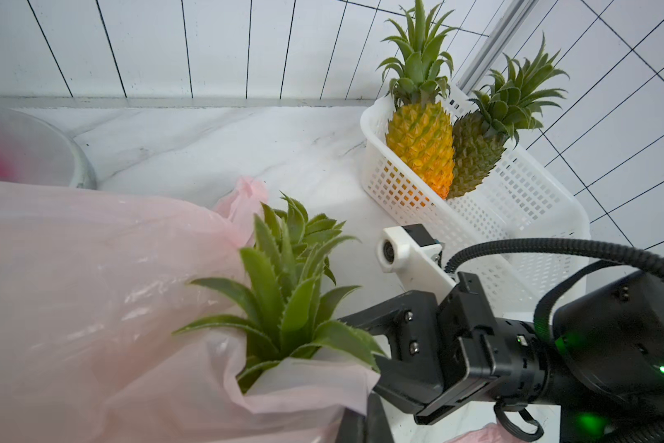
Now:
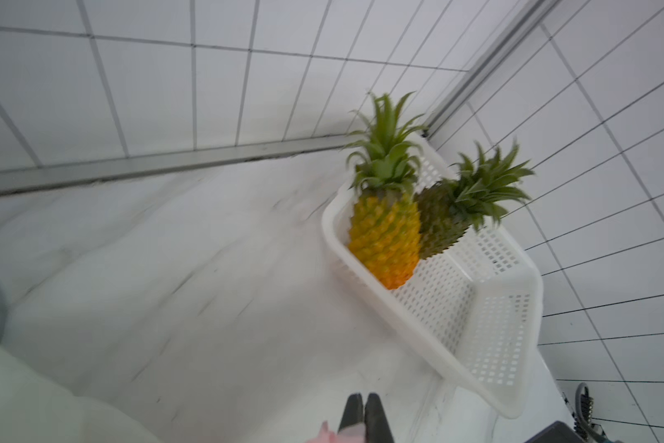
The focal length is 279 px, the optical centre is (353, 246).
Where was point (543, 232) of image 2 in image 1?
[581, 178]
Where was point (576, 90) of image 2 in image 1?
[600, 25]
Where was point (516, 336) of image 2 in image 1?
[564, 258]
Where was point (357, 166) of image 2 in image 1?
[392, 80]
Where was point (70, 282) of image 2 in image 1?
[146, 172]
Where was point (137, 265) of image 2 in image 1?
[199, 168]
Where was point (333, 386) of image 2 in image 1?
[376, 293]
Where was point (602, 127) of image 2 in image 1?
[633, 54]
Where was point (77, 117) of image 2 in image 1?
[157, 50]
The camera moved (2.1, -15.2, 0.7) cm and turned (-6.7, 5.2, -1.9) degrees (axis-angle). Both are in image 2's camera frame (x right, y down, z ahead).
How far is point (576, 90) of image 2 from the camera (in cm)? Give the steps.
In image 1: (600, 25)
Lens distortion: small, but non-square pixels can throw off triangulation
Depth ≈ 46.4 cm
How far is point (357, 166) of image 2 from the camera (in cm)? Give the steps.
In image 1: (392, 80)
Lens distortion: small, but non-square pixels can throw off triangulation
Depth ≈ 33.5 cm
